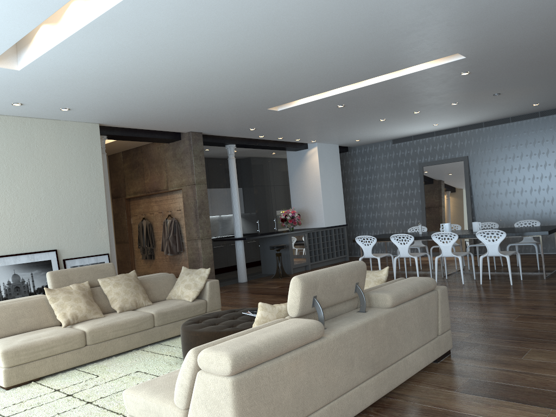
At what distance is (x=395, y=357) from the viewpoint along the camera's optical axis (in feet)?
11.1

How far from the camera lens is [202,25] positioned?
4093 mm

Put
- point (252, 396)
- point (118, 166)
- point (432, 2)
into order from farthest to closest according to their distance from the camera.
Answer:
1. point (118, 166)
2. point (432, 2)
3. point (252, 396)

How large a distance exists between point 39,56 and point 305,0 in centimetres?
252

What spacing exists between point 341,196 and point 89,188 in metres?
6.73

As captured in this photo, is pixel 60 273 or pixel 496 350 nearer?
pixel 496 350

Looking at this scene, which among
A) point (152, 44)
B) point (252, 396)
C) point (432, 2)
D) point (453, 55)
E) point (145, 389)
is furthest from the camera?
point (453, 55)

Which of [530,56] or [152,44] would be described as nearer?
[152,44]

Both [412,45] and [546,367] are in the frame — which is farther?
[412,45]

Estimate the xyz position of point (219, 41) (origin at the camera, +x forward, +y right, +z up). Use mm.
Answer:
(4503, -546, 1561)

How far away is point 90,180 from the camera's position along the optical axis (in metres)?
7.26

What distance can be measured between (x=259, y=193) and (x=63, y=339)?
355 inches

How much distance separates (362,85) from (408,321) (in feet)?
13.2

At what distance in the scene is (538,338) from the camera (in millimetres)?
4361

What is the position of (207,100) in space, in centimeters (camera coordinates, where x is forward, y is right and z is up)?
(666, -98, 149)

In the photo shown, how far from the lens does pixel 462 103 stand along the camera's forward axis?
856cm

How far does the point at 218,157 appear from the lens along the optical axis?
12659 mm

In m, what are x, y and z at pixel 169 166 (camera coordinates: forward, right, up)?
(9.25, -2.09, 0.80)

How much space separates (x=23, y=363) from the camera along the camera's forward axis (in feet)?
14.1

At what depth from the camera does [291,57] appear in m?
5.14

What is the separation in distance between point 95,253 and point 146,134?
233cm

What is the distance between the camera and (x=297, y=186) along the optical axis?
12158mm

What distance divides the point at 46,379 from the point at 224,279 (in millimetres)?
6411
